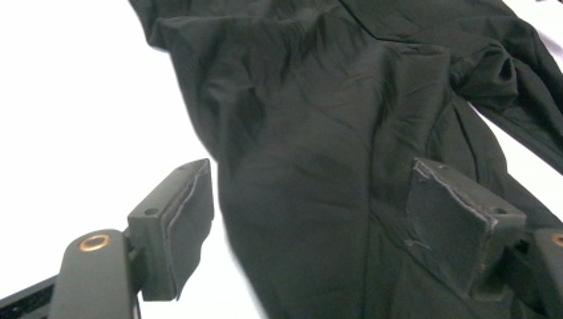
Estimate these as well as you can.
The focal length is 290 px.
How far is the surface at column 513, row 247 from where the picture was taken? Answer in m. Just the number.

0.065

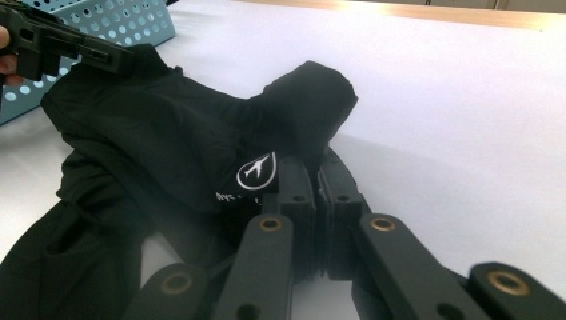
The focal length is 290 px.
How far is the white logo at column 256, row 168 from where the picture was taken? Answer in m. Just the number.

0.139

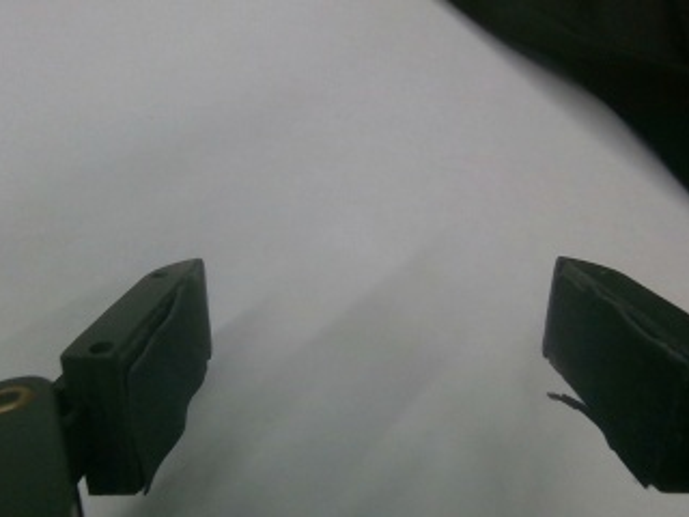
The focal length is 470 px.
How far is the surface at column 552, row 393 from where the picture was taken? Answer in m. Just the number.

0.130

